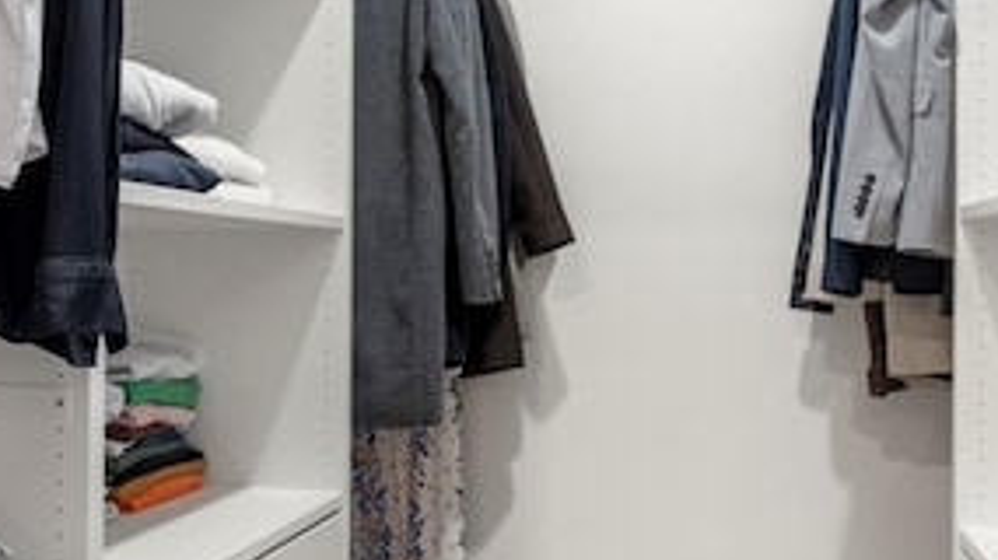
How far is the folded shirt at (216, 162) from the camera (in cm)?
124.9
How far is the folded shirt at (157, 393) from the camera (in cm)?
136.3
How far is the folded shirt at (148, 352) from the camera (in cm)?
136.3
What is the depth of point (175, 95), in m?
1.147
